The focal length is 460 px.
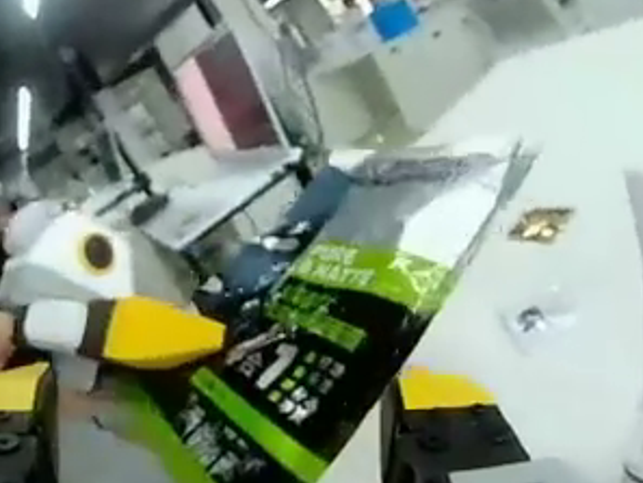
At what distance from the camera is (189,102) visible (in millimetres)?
942

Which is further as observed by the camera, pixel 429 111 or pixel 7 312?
pixel 429 111

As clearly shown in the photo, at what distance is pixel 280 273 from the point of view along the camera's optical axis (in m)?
0.172

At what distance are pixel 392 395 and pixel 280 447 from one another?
0.044m

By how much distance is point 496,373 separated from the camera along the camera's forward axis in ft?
1.130

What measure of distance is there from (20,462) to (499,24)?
2.297m

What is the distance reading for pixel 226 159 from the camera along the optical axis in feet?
3.066

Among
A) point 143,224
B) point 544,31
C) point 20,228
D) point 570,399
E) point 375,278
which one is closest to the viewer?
point 375,278

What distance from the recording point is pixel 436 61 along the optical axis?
261.4cm

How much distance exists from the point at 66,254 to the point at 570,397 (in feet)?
1.145

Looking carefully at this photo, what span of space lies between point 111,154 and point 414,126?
7.309 ft

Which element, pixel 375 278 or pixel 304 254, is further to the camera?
pixel 304 254

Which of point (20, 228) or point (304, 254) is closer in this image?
point (304, 254)

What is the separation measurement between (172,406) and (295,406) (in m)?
0.054

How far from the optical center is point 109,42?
0.844 metres

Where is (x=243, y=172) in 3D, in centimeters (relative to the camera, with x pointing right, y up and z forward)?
(-13.9, 12.4, 80.5)

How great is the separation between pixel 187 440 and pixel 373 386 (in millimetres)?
71

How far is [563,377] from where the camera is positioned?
0.988 feet

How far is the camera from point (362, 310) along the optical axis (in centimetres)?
13.9

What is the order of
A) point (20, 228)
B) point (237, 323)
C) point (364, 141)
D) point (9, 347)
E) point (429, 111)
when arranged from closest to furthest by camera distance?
point (237, 323)
point (9, 347)
point (20, 228)
point (429, 111)
point (364, 141)

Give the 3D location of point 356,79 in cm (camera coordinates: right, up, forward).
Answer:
(31.0, 128.0, 351.5)

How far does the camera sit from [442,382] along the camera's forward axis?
4.13 inches

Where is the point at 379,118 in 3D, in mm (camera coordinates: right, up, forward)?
(500, 988, 3653)
